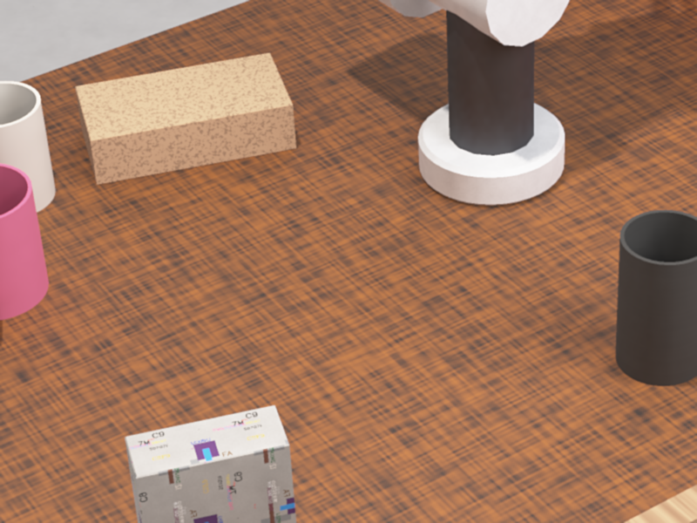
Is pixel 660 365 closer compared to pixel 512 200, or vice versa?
pixel 660 365

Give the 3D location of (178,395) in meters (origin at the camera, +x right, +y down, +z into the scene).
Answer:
(-0.127, 0.099, 1.513)

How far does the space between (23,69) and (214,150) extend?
153.3 cm

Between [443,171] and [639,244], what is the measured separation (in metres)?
0.242

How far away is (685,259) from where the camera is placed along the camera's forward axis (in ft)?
4.907

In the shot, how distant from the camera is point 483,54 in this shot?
162.6 cm

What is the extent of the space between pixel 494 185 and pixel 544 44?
0.267 metres

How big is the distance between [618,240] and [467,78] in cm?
17.8

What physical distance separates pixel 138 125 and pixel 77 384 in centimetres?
28.9

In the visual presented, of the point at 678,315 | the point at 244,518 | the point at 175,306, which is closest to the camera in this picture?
the point at 244,518

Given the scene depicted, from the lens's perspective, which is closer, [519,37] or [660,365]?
[660,365]

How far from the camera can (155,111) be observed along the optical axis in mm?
1743

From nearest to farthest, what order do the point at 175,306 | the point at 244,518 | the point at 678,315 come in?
the point at 244,518
the point at 678,315
the point at 175,306

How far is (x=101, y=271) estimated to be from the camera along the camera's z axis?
164.1cm

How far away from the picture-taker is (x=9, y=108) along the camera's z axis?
5.645 feet

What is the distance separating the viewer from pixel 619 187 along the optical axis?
169.8 centimetres

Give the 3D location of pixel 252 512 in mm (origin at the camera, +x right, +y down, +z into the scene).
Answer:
(-59, 153, 1242)

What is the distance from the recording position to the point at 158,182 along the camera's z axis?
173.8 cm

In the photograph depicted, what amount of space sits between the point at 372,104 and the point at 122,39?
4.978 ft

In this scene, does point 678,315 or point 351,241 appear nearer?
point 678,315

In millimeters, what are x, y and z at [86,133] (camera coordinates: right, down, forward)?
(-224, -109, 1746)

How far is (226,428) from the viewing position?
4.043 ft

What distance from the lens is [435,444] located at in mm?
1456
